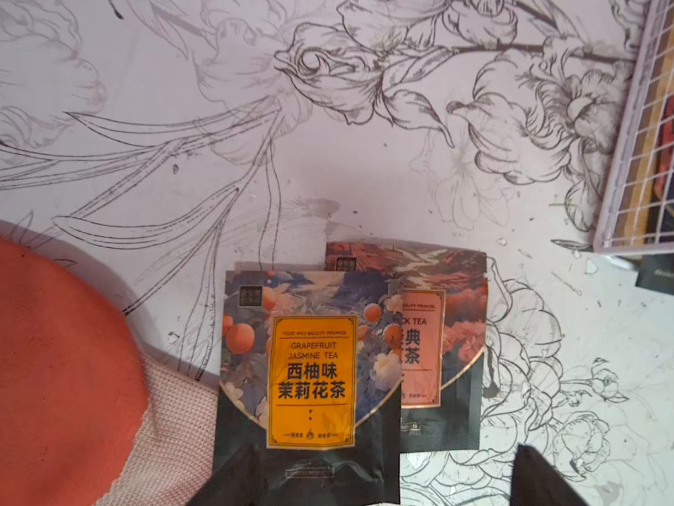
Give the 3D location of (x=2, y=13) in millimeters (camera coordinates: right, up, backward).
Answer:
(-146, 100, -188)

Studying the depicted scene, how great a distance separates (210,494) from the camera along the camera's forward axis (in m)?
0.08

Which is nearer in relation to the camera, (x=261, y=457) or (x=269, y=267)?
(x=261, y=457)

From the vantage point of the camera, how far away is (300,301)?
167 millimetres

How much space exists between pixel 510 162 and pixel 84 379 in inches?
8.22

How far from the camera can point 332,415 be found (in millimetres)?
151

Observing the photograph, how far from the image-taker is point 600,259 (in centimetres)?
17.0

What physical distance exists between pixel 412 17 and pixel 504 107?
0.201 feet

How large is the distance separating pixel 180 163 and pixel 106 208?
3.6 cm

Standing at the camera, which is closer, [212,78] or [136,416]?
[136,416]

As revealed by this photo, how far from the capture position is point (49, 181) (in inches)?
7.21

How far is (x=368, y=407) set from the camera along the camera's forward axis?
0.504ft

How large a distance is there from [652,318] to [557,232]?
0.211 feet

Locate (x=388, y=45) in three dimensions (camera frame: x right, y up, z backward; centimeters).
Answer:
(2.6, 9.5, -18.0)

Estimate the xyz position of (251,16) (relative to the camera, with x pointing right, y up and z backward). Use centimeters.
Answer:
(-3.9, 10.5, -18.4)

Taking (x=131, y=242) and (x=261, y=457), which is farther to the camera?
(x=131, y=242)

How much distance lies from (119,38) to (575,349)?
0.26 meters

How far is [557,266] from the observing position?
17.1cm

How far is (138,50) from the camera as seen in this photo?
18.5 cm

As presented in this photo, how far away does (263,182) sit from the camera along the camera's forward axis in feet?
0.59

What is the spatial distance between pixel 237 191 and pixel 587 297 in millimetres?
176
